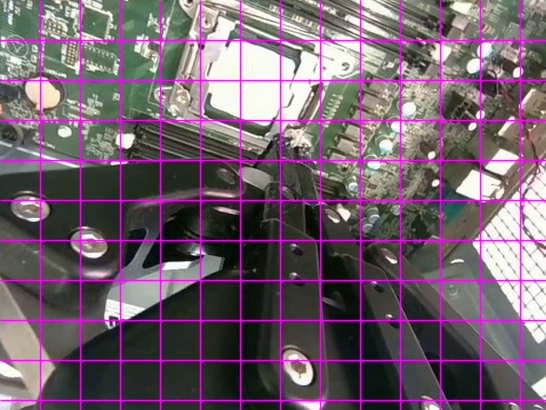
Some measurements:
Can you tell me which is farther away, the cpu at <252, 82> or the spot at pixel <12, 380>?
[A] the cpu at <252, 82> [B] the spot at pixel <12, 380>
A
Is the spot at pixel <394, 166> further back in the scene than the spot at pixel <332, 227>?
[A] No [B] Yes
B
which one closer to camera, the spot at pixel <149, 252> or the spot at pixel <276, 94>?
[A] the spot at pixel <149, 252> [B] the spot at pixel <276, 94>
A
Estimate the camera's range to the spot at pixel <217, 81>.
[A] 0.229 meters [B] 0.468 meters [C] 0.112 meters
A
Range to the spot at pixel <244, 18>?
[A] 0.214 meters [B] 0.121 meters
A
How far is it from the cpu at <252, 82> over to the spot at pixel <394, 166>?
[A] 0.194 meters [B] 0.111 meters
B
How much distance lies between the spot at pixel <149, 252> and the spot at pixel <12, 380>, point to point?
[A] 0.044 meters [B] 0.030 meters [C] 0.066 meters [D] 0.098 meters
D
